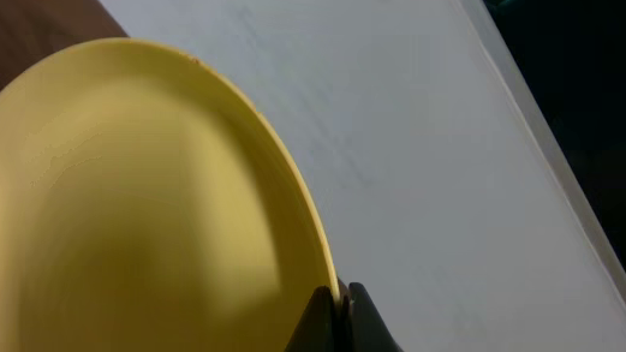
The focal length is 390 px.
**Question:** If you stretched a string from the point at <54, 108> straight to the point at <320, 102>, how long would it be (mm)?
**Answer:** Somewhere around 369mm.

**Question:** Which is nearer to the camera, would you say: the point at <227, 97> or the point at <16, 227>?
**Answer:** The point at <227, 97> is closest.

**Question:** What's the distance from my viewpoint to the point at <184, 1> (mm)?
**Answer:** Approximately 463mm.

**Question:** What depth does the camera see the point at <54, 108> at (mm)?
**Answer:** Somewhere near 139mm.

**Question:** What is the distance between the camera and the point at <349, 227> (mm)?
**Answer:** Close to 576mm.

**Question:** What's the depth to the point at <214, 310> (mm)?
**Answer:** Estimated at 123mm.

